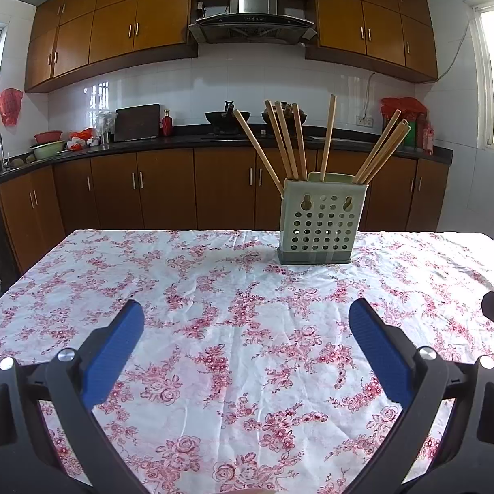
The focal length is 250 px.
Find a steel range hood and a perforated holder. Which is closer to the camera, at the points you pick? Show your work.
Steel range hood: at (252, 19), depth ≈ 116.9 cm
Perforated holder: at (319, 213), depth ≈ 37.1 cm
Comparison: 37.1 < 116.9
Closer to the camera: perforated holder
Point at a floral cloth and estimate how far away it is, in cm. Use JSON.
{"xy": [247, 383], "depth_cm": 20.3}
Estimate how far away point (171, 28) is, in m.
1.22
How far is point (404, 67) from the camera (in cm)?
131.5
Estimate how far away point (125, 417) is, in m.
0.15
